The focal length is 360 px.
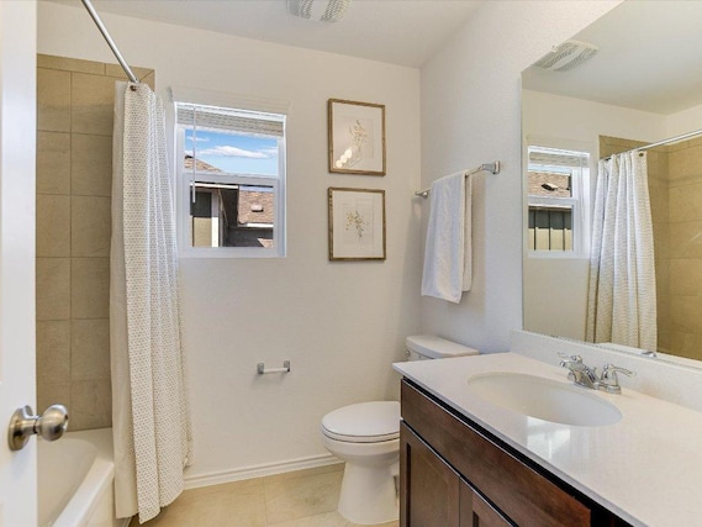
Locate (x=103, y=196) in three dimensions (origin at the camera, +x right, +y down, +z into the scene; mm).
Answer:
(-1243, -333, 1755)

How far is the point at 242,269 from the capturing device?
1.96 meters

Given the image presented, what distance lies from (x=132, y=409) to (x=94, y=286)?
676mm

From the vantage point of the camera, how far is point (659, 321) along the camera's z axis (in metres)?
1.10

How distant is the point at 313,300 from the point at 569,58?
5.26 feet

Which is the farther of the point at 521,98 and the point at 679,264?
the point at 521,98

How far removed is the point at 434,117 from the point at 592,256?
1.25 metres

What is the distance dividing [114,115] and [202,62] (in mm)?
580

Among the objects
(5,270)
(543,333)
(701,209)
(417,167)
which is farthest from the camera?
(417,167)

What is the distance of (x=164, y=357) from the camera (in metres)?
1.59

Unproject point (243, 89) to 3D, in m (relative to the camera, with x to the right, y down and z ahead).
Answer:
(-0.60, -0.96, 1.96)

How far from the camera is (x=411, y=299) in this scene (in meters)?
2.28

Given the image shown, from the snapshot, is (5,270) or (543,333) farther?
(543,333)

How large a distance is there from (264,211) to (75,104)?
1.03 m

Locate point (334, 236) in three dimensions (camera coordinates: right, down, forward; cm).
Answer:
(-10, -16, 209)

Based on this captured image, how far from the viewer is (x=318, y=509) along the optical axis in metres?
1.72

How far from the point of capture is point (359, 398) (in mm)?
2163

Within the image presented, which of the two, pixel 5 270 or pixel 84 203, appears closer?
pixel 5 270

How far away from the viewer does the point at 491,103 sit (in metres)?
1.69

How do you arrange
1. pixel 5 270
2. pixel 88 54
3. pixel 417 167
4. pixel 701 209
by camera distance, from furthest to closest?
pixel 417 167, pixel 88 54, pixel 701 209, pixel 5 270

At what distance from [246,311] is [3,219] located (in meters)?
1.49

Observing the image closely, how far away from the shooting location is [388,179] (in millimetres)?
2226

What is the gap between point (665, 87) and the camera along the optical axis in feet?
3.63
